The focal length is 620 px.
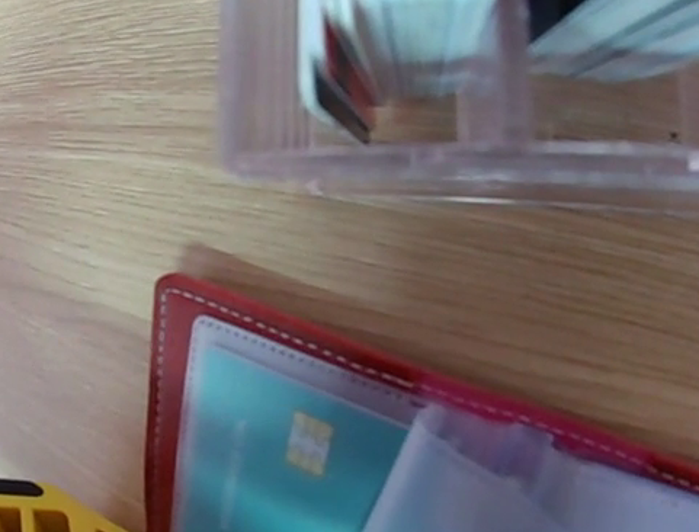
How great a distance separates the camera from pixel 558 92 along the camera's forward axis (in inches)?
3.45

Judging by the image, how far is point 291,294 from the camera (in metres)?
0.116

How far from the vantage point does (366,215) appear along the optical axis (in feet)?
0.351

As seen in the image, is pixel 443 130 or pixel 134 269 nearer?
pixel 443 130

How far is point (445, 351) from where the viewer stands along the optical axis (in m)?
0.103

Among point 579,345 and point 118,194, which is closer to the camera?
point 579,345

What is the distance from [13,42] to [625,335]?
175 mm

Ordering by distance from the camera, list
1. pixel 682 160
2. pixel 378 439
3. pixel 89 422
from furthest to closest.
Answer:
pixel 89 422 → pixel 378 439 → pixel 682 160

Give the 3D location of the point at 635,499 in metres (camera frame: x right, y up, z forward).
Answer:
(0.048, -0.037, 0.085)

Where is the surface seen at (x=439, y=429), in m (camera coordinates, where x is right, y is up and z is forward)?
(0.015, -0.027, 0.098)

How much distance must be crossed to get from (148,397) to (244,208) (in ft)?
0.178

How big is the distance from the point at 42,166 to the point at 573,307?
0.446 feet

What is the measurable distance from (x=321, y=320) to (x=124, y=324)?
0.182 feet

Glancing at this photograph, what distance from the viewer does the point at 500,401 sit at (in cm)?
9.8

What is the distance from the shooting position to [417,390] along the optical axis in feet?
0.336

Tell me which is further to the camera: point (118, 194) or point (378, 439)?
point (118, 194)

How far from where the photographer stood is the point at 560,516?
0.090 metres

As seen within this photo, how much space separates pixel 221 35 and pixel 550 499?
106mm

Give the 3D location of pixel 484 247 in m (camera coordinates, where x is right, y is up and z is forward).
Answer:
(0.022, 0.003, 0.098)

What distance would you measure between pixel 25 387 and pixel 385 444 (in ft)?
0.407

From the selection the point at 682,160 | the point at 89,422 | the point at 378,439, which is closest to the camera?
the point at 682,160

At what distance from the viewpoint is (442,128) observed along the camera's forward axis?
0.098m

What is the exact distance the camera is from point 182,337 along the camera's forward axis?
0.124 m
